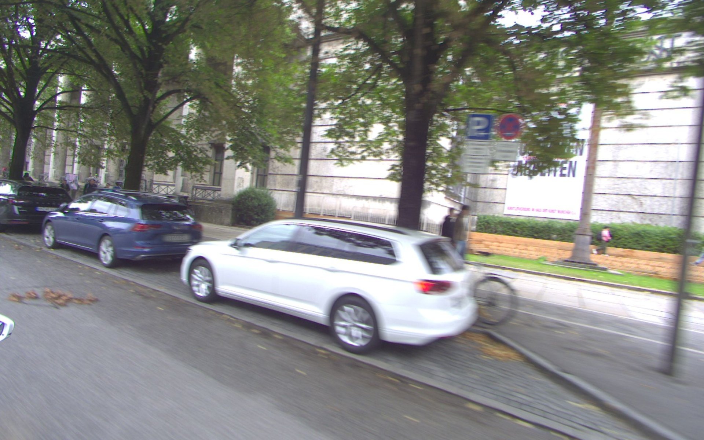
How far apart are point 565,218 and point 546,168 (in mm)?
20588

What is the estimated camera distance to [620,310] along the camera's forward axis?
7.82 metres

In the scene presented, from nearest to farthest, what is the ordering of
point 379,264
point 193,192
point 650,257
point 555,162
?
point 379,264, point 555,162, point 650,257, point 193,192

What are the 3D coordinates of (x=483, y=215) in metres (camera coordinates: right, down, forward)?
(8.76, -0.93, 24.36)

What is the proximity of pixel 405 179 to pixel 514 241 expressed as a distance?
17.5 metres

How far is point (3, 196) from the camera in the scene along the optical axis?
32.5ft

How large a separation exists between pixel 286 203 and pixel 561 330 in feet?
70.0

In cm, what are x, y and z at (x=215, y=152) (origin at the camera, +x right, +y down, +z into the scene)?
(-1151, -619, 3004)

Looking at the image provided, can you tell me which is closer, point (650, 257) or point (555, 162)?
point (555, 162)

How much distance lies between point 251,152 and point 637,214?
24.8 meters

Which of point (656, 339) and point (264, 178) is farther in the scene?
point (264, 178)

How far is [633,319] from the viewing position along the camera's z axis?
7.01 meters

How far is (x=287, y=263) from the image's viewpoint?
187 inches

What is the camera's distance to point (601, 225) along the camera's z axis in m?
20.7

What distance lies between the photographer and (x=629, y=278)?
45.3 feet

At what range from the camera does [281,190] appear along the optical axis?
25834 millimetres

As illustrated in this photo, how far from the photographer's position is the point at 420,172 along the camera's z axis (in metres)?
6.63

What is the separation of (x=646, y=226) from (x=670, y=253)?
237 cm

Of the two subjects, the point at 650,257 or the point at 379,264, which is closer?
the point at 379,264

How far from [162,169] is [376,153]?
10.5 meters

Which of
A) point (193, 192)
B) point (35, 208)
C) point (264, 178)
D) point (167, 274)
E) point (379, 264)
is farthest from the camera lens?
point (264, 178)

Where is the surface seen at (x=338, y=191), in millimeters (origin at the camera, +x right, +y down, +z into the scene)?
(-976, -2378, 23365)

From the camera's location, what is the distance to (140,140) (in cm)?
1229
